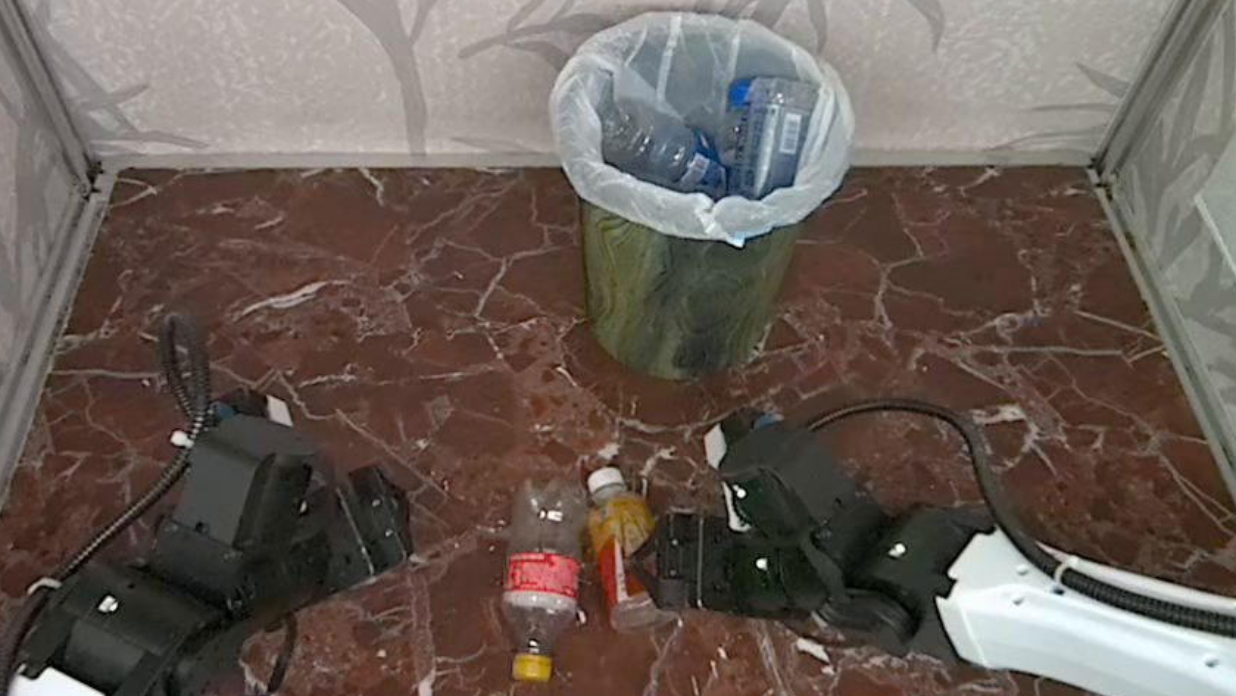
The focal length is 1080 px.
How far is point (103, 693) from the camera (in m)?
0.499
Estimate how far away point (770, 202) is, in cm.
85.2
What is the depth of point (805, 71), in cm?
94.7
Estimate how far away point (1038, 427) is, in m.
1.024
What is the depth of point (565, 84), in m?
0.936
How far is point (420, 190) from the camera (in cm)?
122.1
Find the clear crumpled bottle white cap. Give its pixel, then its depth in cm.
(640, 134), 97.8 cm
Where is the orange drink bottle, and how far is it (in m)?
(618, 520), 0.898 m
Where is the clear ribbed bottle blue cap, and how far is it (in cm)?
(776, 114), 91.3 cm
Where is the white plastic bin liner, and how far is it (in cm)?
(698, 50), 98.8 cm
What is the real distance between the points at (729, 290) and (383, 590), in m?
0.390
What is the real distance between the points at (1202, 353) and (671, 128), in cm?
61.4
